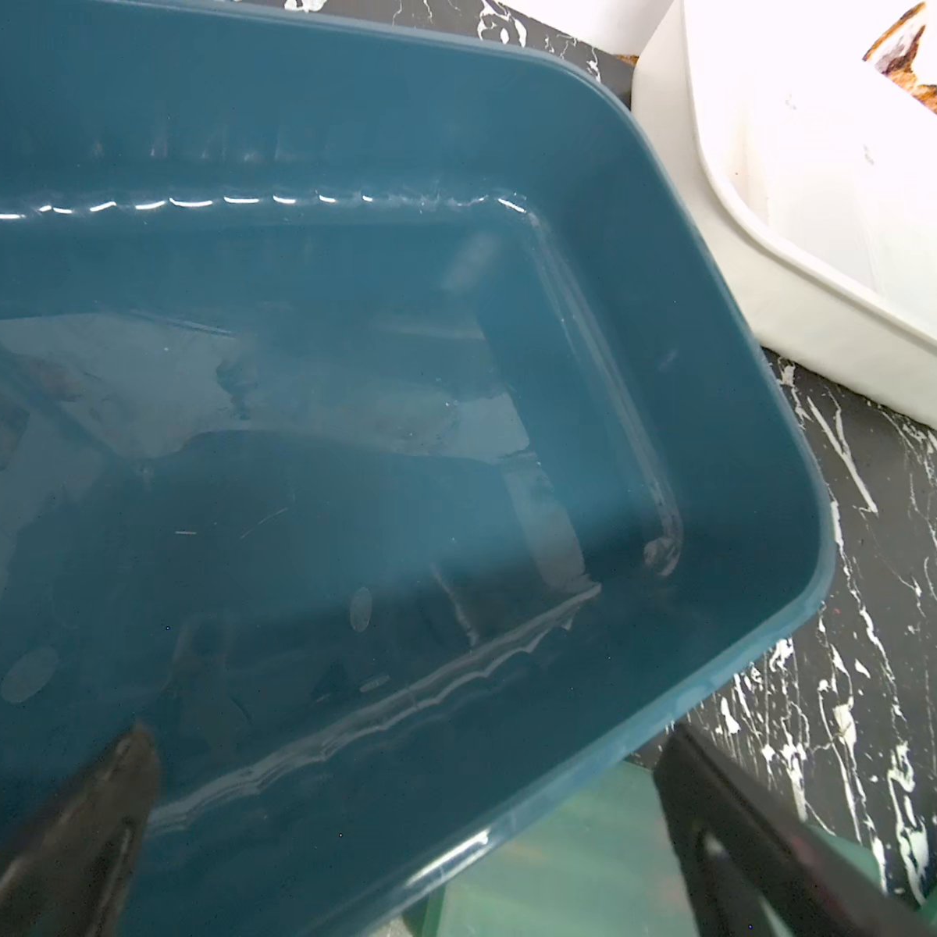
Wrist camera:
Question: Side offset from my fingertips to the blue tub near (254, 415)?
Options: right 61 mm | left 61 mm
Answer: left 61 mm

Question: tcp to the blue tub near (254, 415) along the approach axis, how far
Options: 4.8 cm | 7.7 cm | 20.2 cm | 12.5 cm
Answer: 12.5 cm

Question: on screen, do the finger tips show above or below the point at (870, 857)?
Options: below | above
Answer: above

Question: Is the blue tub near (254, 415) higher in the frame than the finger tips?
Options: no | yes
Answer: yes

